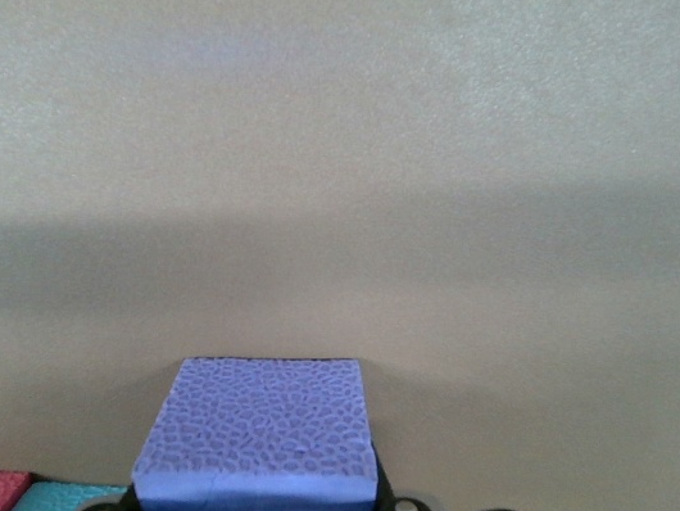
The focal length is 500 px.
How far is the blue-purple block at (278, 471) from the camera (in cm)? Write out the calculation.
True size ≈ 6.0 cm
Endpoints: (134, 471), (376, 471)
Size in pixels = 376 − 134 = 242 px
Distance from the camera = focal length × true size ÷ size in pixels = 500 × 6.0 ÷ 242 = 12.4 cm
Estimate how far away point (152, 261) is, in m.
0.162
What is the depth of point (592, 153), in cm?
15.5
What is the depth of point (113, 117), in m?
0.152
